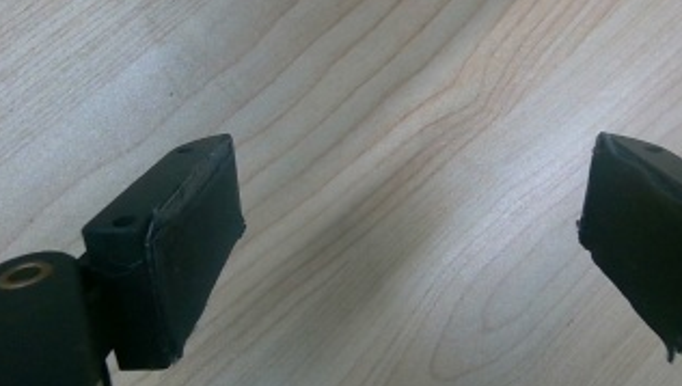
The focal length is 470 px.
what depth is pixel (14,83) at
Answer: 14.0 centimetres.
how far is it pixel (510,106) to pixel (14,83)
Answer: Somewhere around 14.7 centimetres.
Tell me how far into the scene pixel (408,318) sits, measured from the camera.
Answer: Somewhere near 14.3 centimetres.
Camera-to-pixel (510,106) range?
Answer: Depth: 14.6 centimetres.
